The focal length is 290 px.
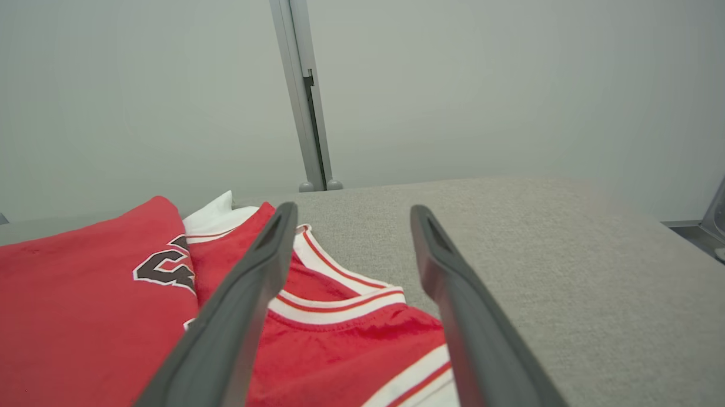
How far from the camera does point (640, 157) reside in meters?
0.66

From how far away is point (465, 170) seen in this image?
2.256 feet

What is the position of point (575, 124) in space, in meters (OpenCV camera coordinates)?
(0.467, -0.173, 0.626)

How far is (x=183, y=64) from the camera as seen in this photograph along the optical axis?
0.57m

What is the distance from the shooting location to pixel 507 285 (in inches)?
9.09

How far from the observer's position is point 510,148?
2.158 feet

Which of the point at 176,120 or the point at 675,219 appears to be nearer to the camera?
the point at 176,120

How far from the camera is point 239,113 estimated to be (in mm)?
624

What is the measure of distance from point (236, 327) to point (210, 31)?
0.66m

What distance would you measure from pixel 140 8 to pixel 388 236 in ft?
2.14

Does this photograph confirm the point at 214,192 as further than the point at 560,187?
Yes

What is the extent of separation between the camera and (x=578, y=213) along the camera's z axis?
12.35 inches

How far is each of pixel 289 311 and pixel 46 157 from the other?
0.91m

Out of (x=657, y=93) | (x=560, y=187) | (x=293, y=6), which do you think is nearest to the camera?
(x=560, y=187)

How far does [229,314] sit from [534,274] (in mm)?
248

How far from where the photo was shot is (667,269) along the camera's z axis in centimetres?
23.7

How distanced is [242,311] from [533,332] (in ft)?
0.66

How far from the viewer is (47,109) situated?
619mm

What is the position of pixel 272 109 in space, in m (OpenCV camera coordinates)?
(-0.197, -0.206, 0.620)

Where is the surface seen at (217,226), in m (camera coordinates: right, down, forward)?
(-0.165, 0.026, 0.323)

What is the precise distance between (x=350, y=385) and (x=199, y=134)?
66.3 cm

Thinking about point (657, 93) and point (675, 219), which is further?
point (675, 219)

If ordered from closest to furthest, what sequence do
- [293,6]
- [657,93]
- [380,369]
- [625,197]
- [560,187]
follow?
[380,369] < [560,187] < [293,6] < [657,93] < [625,197]
